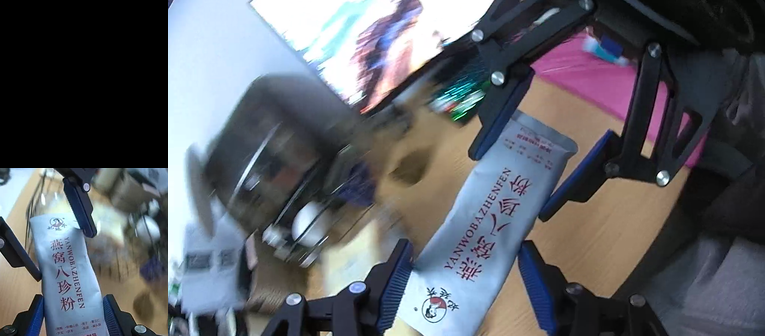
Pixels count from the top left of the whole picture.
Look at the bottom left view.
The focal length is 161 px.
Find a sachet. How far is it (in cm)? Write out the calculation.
Pixel: (69, 277)
Edge pixels: (42, 291), (98, 284)
Size in pixels = √((98 − 42)² + (291 − 284)²) = 56 px
True size ≈ 4.9 cm
Distance from the camera = focal length × true size ÷ size in pixels = 161 × 4.9 ÷ 56 = 14.1 cm
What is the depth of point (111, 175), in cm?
57.2
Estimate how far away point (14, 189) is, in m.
1.557
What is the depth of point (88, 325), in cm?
11.9
